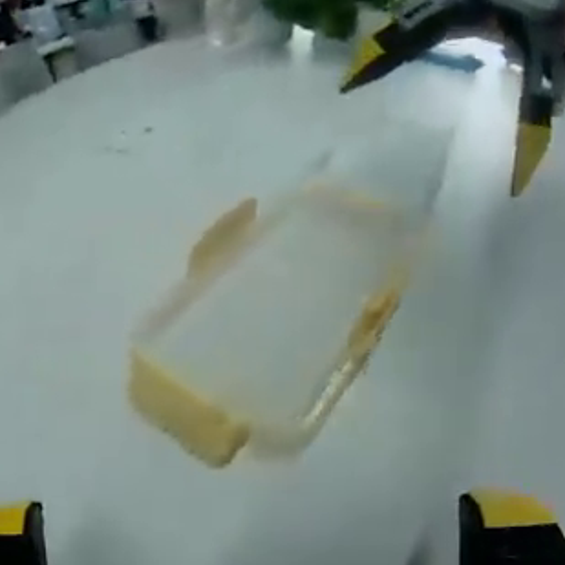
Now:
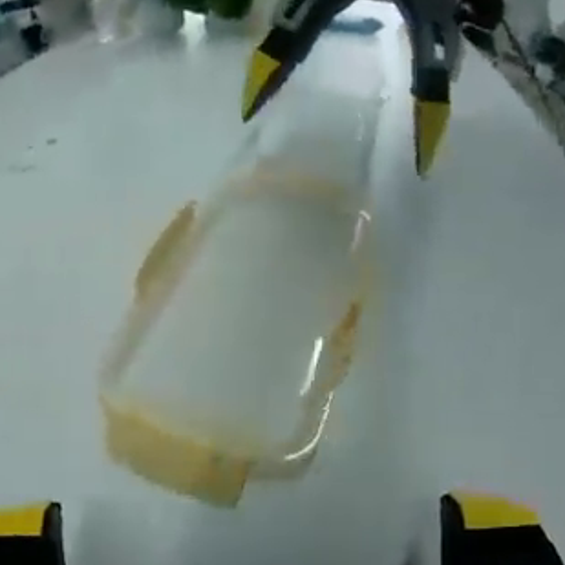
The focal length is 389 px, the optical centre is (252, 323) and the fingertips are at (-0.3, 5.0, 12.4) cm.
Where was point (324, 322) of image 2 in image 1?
[352, 323]
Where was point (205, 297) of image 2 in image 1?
[250, 282]
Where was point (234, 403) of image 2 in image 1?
[251, 376]
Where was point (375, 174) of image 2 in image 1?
[438, 204]
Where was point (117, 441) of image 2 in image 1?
[138, 392]
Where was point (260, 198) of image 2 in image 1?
[323, 207]
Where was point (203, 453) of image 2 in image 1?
[209, 413]
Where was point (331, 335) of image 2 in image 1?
[351, 331]
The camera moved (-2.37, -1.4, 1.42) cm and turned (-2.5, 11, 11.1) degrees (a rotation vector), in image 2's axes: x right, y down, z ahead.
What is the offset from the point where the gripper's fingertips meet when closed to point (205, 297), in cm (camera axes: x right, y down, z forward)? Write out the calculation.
Same point in image 1: (250, 282)
Lens distortion: small
With the camera's turn undone = (250, 282) rotated by (2.5, -11, -11.1) degrees = (165, 272)
Disparity in x = 165 − 205 = -40 px
Pixels from centre = 165 − 252 = -87 px
Depth = (focal length × move right − pixels from centre × move ahead) / disparity = (389 × (-2.37) − (-87) × 1.42) / (-40) = (-921.93 − (-123.54)) / (-40) = -798.39 / (-40) = 20.0 cm
Right of the camera = (x − centre x) × depth / focal length = (205 − 252) × 20.0 / 389 = -2.4 cm
Down from the camera = (y − centre y) × depth / focal length = (297 − 323) × 20.0 / 389 = -1.3 cm
Offset = (right, down, depth) − fingertips = (-2.4, -1.3, 20.0) − (-0.3, 5.0, 12.4) = (-2.1, -6.3, 7.6) cm
Between the fingers? no
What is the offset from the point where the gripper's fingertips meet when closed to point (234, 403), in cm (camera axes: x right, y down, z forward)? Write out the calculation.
Same point in image 1: (251, 376)
Lens distortion: small
With the camera's turn undone = (251, 376) rotated by (2.5, -11, -11.1) degrees = (185, 366)
Disparity in x = 185 − 234 = -49 px
Pixels from centre = 185 − 252 = -67 px
Depth = (focal length × move right − pixels from centre × move ahead) / disparity = (389 × (-2.37) − (-67) × 1.42) / (-49) = (-921.93 − (-95.14)) / (-49) = -826.79 / (-49) = 16.9 cm
Right of the camera = (x − centre x) × depth / focal length = (234 − 252) × 16.9 / 389 = -0.8 cm
Down from the camera = (y − centre y) × depth / focal length = (403 − 323) × 16.9 / 389 = 3.5 cm
Offset = (right, down, depth) − fingertips = (-0.8, 3.5, 16.9) − (-0.3, 5.0, 12.4) = (-0.5, -1.5, 4.5) cm
Between the fingers? no
